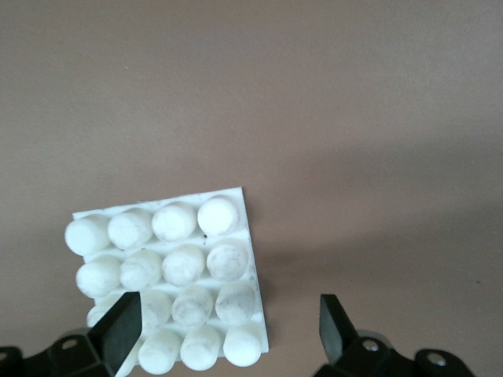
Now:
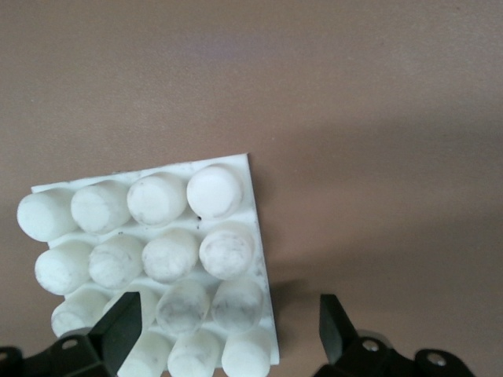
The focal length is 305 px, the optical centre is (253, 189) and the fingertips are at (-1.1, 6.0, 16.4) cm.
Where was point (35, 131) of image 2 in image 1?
[77, 170]
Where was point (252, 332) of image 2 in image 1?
[247, 325]
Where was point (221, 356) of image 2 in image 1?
[223, 344]
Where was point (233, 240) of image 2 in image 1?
[232, 252]
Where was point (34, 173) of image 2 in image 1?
[76, 203]
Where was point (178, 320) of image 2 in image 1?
[189, 316]
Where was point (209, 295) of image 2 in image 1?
[213, 296]
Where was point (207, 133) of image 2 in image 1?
[211, 171]
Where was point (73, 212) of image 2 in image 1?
[110, 233]
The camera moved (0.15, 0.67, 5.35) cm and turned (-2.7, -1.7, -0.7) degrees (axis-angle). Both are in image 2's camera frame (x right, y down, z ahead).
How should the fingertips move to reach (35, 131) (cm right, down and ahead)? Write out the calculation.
Same point in image 1: (77, 170)
Lens distortion: small
Without the rotation = (77, 170) rotated by (2.7, 1.7, 0.7) degrees = (88, 154)
Parallax in x = 88 - 35 = 53 px
Pixels from centre = 88 - 253 = -165 px
Depth = (focal length * move right - pixels from centre * move ahead) / parallax = (305 * 0.15 - (-165) * 5.35) / 53 = (45.75 - (-882.75)) / 53 = 928.5 / 53 = 17.5 cm
Right of the camera: about -12.7 cm
Down from the camera: about -3.4 cm
Offset = (right, down, depth) - fingertips = (-12.7, -3.4, 17.5) - (-1.1, 6.0, 16.4) = (-11.6, -9.4, 1.1) cm
Between the fingers? no
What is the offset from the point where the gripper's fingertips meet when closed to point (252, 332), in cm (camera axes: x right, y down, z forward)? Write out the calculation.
Same point in image 1: (247, 325)
Lens distortion: small
Without the rotation = (247, 325) rotated by (2.7, 1.7, 0.7) degrees = (255, 308)
Parallax in y = 308 - 332 = -24 px
Pixels from centre = 308 - 189 = 119 px
Depth = (focal length * move down - pixels from centre * move ahead) / parallax = (305 * 0.67 - 119 * 5.35) / (-24) = (204.35 - 636.65) / (-24) = -432.3 / (-24) = 18.0 cm
Right of the camera = (x - centre x) * depth / focal length = (252 - 253) * 18.0 / 305 = -0.1 cm
Down from the camera = (y - centre y) * depth / focal length = (332 - 189) * 18.0 / 305 = 8.4 cm
Offset = (right, down, depth) - fingertips = (-0.1, 8.4, 18.0) - (-1.1, 6.0, 16.4) = (1.0, 2.4, 1.6) cm
Between the fingers? no
